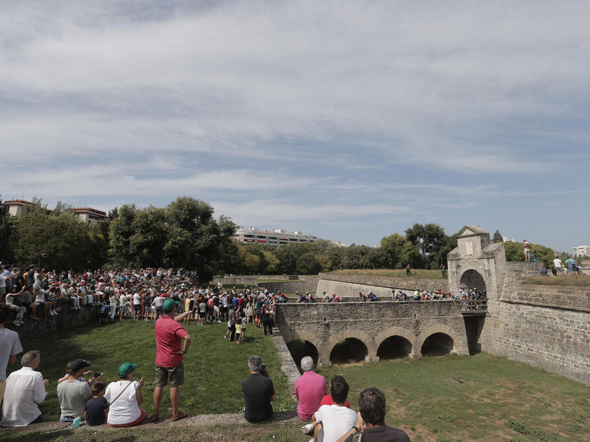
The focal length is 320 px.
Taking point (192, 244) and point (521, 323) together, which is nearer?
point (521, 323)

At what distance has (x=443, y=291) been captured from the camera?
24254 mm

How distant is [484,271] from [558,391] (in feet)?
26.2

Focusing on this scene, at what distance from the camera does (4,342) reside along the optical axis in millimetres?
3991

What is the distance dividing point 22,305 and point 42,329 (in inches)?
49.0

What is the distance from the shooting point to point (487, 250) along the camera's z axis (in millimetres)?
20946

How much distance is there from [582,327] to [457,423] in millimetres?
9090

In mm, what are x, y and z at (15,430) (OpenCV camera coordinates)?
(-3896, 2932, 4566)

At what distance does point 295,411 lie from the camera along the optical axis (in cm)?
584

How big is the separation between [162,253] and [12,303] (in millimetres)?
25017

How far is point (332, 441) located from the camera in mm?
3607

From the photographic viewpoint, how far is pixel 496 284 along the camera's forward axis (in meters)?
20.5

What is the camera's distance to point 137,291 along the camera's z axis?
15.4 m

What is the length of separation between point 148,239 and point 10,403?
29483 mm

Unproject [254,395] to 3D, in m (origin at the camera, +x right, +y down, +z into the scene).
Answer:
(-0.61, 2.64, 4.90)

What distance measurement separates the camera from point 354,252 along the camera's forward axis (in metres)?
64.4

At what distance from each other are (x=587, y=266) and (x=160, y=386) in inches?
1134

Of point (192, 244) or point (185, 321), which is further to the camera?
point (192, 244)

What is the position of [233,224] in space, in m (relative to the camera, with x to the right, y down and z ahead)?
(-7.56, 0.54, 39.90)

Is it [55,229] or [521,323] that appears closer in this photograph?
[521,323]

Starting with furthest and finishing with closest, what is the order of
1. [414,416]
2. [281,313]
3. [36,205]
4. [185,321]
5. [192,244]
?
[36,205], [192,244], [281,313], [185,321], [414,416]

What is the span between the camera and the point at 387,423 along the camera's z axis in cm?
1122

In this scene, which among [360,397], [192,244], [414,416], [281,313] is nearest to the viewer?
[360,397]
